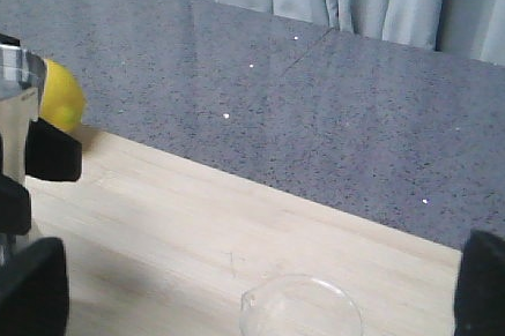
Q: How far away is the lemon at 62,101 from the hand's fingertips? [mm] A rough figure will do. Just the number.
A: 315
